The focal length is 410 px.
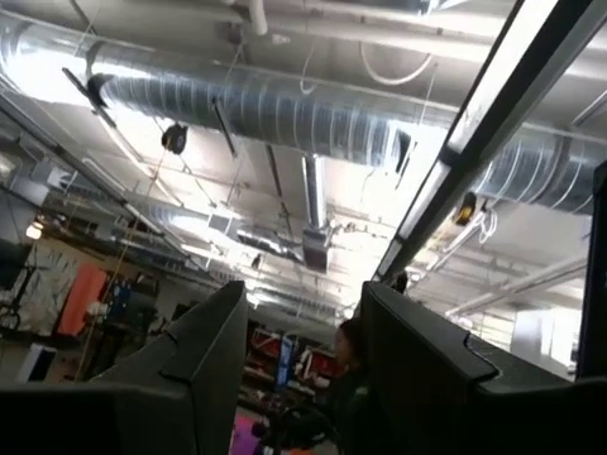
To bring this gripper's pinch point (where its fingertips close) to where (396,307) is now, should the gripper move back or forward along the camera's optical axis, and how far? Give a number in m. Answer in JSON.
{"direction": "back", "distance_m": 0.021}

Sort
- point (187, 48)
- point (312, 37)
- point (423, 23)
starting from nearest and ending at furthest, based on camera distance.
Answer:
point (423, 23)
point (312, 37)
point (187, 48)

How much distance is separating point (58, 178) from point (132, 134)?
1883mm

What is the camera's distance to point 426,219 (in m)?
2.413

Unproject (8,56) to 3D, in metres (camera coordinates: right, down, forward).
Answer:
(-2.023, -1.177, 2.641)

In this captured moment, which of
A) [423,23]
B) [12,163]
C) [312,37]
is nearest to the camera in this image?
[423,23]

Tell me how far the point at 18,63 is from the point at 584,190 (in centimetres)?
367.7

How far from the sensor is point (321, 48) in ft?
7.748

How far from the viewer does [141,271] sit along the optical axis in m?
5.569

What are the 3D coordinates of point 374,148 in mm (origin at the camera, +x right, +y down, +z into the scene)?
(430, -480, 2537)

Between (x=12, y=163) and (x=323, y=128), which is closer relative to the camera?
(x=323, y=128)

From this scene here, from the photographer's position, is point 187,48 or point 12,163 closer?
point 187,48

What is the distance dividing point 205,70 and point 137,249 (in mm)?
3847

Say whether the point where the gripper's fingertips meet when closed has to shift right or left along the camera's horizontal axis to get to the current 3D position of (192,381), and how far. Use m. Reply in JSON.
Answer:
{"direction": "left", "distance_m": 0.017}

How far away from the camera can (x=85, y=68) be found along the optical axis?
2.559 m

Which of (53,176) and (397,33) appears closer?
(397,33)

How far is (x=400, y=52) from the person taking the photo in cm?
226.3

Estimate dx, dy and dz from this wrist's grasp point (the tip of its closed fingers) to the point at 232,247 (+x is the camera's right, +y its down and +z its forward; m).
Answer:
(-1.018, 0.258, 5.636)

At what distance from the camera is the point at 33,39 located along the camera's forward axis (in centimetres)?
258.0

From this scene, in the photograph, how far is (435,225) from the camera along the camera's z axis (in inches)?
98.48

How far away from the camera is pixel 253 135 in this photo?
2.678 metres

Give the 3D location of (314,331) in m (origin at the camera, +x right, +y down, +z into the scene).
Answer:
(0.134, 1.387, 5.462)

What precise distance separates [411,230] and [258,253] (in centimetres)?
343.7

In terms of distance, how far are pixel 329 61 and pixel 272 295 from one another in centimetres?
382.1

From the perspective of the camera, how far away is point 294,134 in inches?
100.83

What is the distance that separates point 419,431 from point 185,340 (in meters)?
0.046

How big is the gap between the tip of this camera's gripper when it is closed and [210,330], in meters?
0.040
